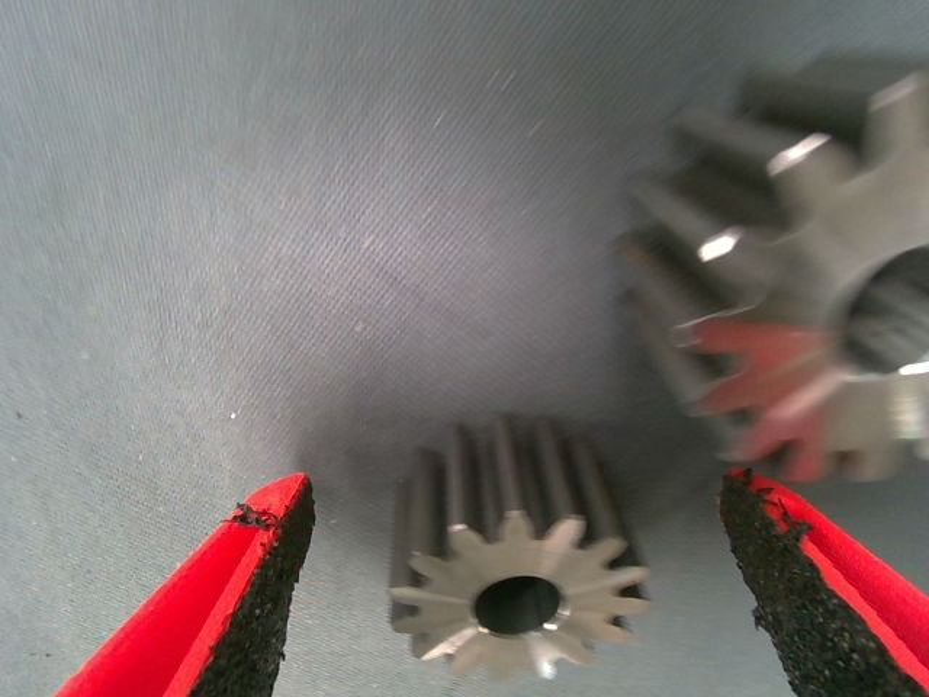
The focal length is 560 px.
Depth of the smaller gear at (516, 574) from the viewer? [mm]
Depth: 85 mm.
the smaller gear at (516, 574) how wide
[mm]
I'd estimate 41 mm.
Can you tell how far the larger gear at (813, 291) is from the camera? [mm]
Looks like 61 mm.
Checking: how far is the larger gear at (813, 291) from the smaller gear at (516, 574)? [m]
Close to 0.057 m.
